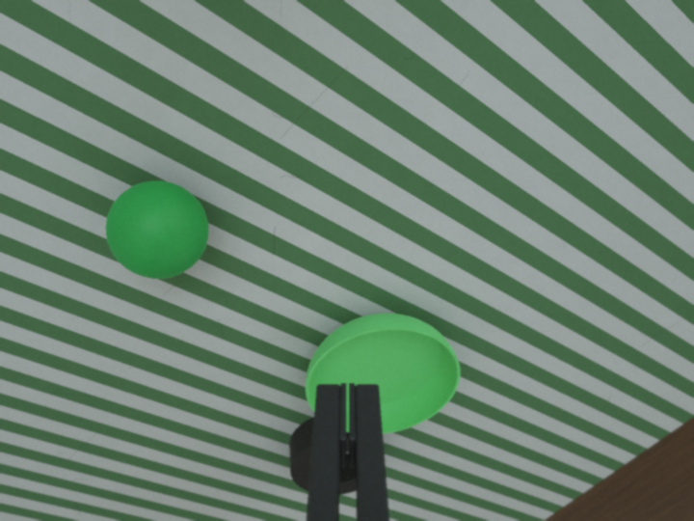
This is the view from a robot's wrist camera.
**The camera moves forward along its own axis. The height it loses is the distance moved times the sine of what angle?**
Approx. 53 deg.

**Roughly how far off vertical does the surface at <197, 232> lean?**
Approx. 27 deg.

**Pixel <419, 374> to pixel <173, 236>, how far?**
Approx. 16.8 cm.

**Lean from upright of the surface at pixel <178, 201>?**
Approx. 13 deg.

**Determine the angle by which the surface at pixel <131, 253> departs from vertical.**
Approx. 68 deg.

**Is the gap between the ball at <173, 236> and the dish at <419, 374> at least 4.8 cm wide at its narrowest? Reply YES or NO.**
YES.

